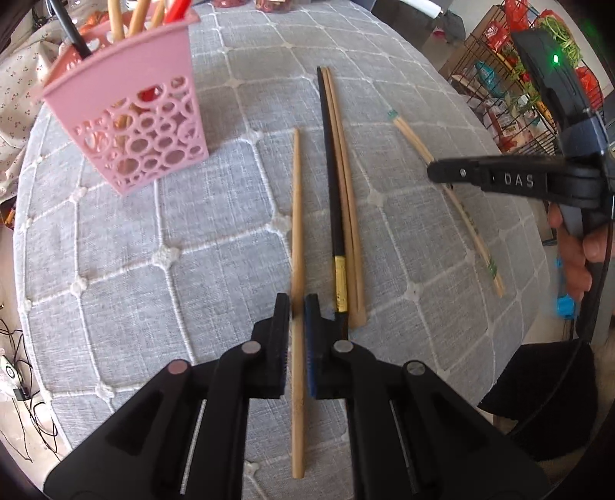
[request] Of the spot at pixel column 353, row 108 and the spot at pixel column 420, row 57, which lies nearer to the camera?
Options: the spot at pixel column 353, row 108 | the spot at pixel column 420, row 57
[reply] the spot at pixel column 353, row 108
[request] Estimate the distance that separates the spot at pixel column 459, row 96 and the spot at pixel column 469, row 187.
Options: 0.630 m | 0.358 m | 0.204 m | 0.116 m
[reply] 0.204 m
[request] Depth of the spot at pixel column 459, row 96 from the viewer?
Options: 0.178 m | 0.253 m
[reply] 0.253 m
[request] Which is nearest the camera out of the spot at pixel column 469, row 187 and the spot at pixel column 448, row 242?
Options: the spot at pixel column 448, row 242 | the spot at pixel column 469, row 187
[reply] the spot at pixel column 448, row 242
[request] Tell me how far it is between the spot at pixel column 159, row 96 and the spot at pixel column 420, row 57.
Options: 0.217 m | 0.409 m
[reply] 0.409 m
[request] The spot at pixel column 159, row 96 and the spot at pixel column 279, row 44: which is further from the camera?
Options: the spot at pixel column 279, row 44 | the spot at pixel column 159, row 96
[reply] the spot at pixel column 279, row 44
